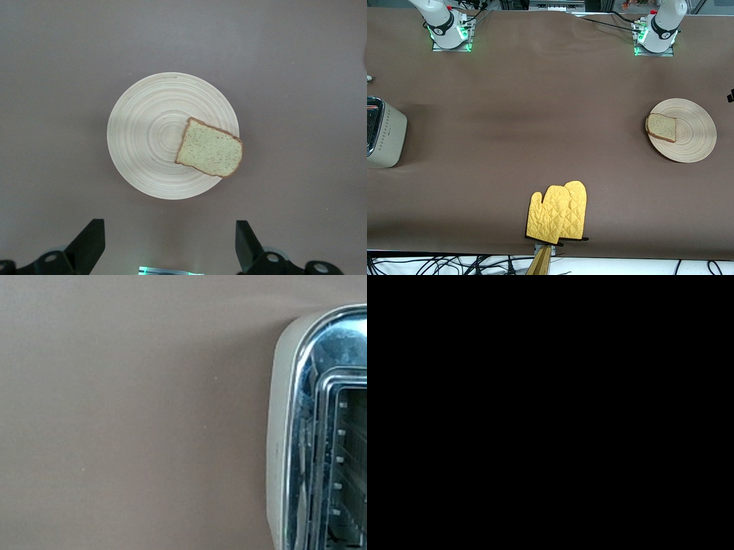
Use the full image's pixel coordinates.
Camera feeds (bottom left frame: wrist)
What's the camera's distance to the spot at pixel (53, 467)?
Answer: 56.7 cm
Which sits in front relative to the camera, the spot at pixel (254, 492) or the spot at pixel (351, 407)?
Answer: the spot at pixel (351, 407)
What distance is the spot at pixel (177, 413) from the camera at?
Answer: 54.8 cm
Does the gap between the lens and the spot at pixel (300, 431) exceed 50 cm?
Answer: no
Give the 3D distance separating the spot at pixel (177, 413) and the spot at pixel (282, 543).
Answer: 20.9 cm
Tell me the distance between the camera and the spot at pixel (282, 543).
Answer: 38.5 cm
